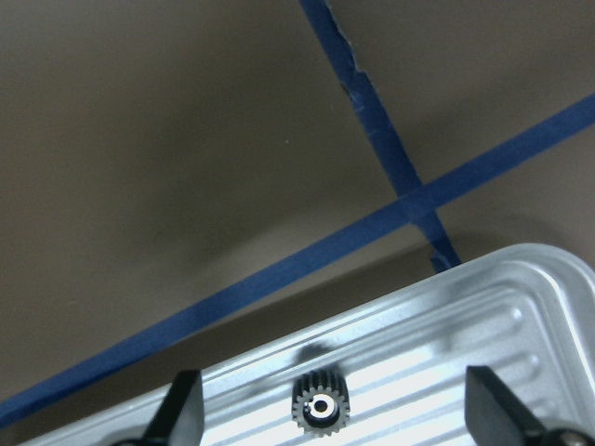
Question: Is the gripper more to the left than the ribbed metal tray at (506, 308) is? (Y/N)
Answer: Y

